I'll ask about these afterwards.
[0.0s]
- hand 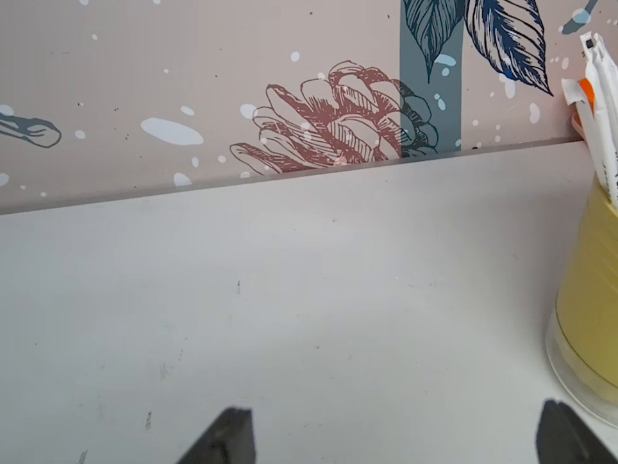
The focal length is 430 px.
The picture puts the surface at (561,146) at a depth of 52.4 cm.
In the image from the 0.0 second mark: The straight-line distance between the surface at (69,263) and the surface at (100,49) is 20.6 cm.
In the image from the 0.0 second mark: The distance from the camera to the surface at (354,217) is 47.1 cm.
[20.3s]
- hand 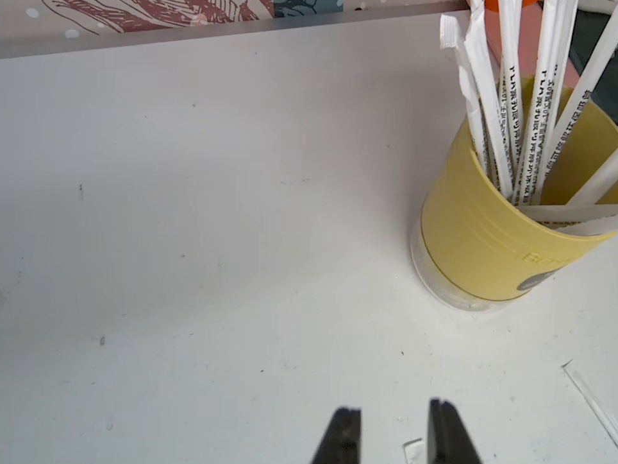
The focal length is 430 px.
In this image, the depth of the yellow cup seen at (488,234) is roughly 24.9 cm.
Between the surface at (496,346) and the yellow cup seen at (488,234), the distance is 13.9 cm.
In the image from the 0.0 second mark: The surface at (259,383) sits 35.2 cm from the camera.
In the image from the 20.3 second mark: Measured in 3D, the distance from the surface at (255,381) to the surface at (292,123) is 21.9 cm.
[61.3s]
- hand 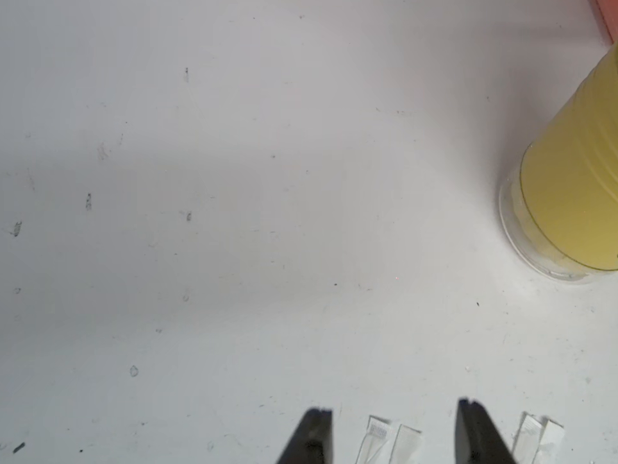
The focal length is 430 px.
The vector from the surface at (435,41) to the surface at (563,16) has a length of 17.2 cm.
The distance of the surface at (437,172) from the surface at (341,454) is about 20.2 cm.
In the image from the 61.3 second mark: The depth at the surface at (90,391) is 28.5 cm.
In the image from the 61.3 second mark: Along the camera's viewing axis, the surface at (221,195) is 32.9 cm out.
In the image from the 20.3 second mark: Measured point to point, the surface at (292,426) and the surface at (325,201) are 16.8 cm apart.
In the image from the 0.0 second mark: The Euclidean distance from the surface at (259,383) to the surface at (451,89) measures 40.1 cm.
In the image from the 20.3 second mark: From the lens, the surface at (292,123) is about 42.7 cm away.
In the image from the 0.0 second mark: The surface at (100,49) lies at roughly 48.6 cm from the camera.
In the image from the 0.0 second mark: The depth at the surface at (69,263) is 47.0 cm.
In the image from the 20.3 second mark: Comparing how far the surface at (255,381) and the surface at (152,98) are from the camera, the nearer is the surface at (255,381).
